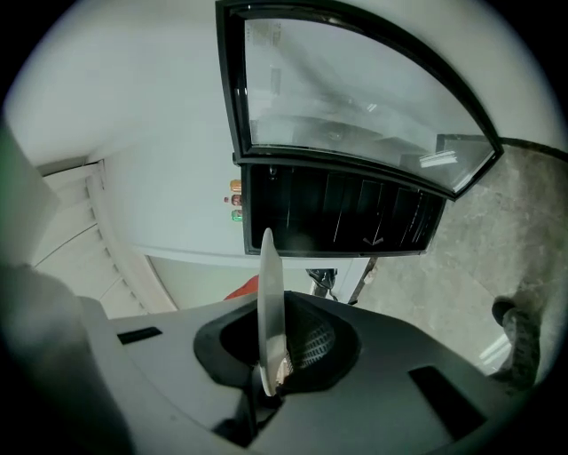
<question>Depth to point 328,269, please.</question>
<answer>1.190m or so.</answer>
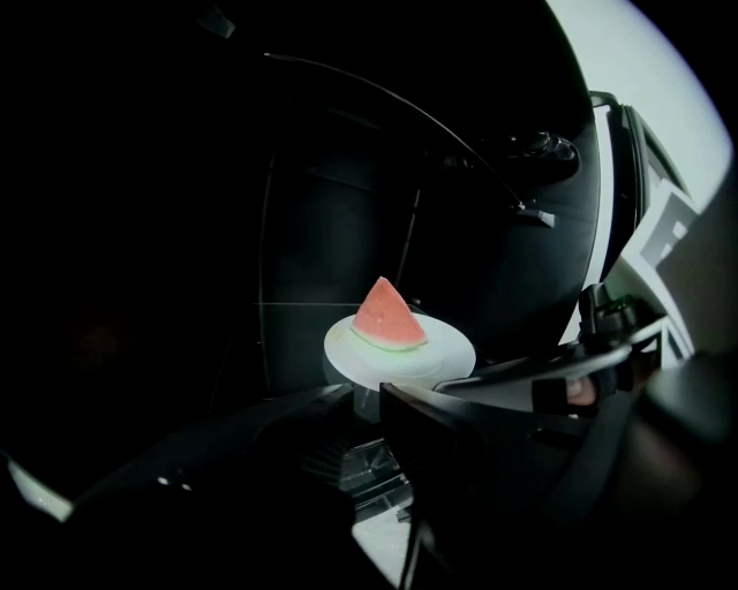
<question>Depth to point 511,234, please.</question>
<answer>0.206m or so.</answer>
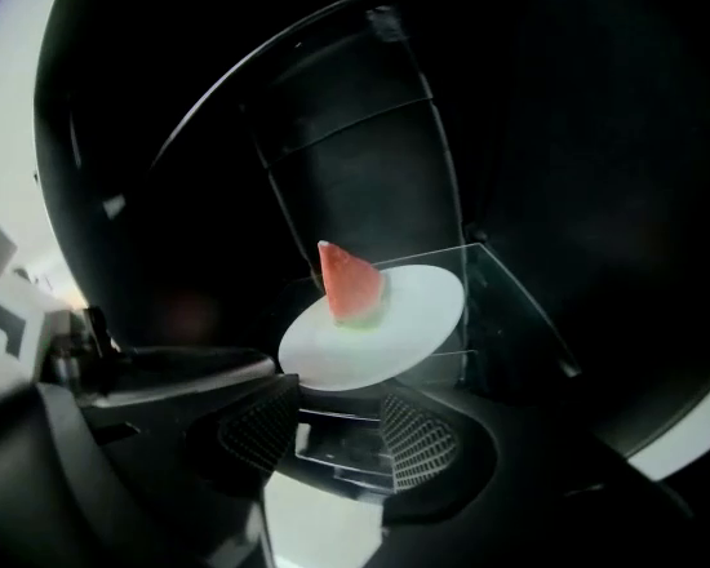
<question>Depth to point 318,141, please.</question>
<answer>0.256m or so.</answer>
